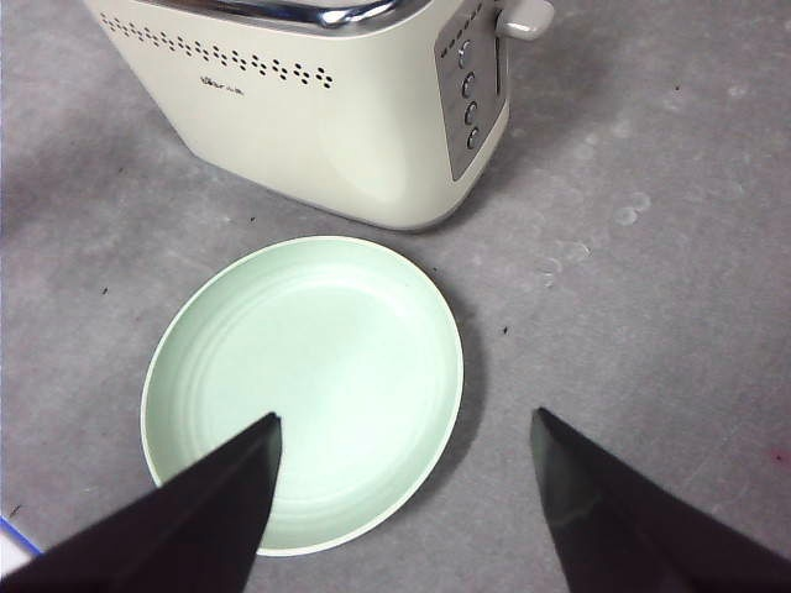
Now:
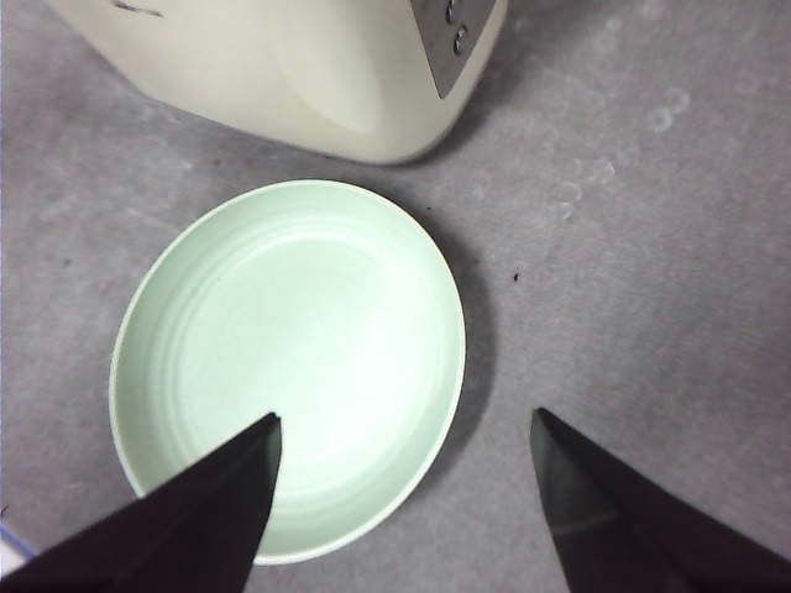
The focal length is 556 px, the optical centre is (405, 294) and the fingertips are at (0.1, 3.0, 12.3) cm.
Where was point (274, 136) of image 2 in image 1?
[307, 199]
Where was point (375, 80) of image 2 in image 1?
[406, 160]
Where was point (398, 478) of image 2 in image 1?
[395, 490]
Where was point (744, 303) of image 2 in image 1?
[691, 363]
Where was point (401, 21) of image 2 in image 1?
[432, 115]
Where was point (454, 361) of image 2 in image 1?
[452, 391]
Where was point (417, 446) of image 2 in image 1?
[415, 463]
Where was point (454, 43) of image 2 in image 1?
[468, 139]
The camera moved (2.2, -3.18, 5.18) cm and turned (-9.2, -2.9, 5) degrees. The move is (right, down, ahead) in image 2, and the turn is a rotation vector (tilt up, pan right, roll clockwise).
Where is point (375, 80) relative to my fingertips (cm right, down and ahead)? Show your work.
In image 1: (406, 160)
Lens distortion: small
Without the rotation = (406, 160) rotated by (9.2, 2.9, -5) degrees = (419, 60)
Shift in x = 419 - 375 = 44 px
Pixels from centre = 419 - 405 = 14 px
Depth = (focal length * move right - pixels from centre * move ahead) / shift = (556 * 2.2 - 14 * 5.18) / 44 = (1223.2 - 72.52) / 44 = 1150.68 / 44 = 26.2 cm
Right of the camera = (x - centre x) * depth / focal length = (375 - 405) * 26.2 / 556 = -1.4 cm
Down from the camera = (y - centre y) * depth / focal length = (80 - 294) * 26.2 / 556 = -10.1 cm
From the fingertips = (right, down, depth) - fingertips = (-1.4, -10.1, 26.2) - (0.1, 3.0, 12.3) = (-1.5, -13.1, 13.9) cm
Between the fingers? no
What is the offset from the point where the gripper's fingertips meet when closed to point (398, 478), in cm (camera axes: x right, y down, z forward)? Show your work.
In image 1: (395, 490)
Lens distortion: small
Without the rotation = (395, 490) rotated by (9.2, 2.9, -5) degrees = (436, 393)
Shift in y = 393 - 478 = -85 px
Pixels from centre = 393 - 294 = 99 px
Depth = (focal length * move down - pixels from centre * move ahead) / shift = (556 * (-3.18) - 99 * 5.18) / (-85) = (-1768.08 - 512.82) / (-85) = -2280.9 / (-85) = 26.8 cm
Right of the camera = (x - centre x) * depth / focal length = (398 - 405) * 26.8 / 556 = -0.3 cm
Down from the camera = (y - centre y) * depth / focal length = (478 - 294) * 26.8 / 556 = 8.9 cm
From the fingertips = (right, down, depth) - fingertips = (-0.3, 8.9, 26.8) - (0.1, 3.0, 12.3) = (-0.4, 5.9, 14.5) cm
Between the fingers? no
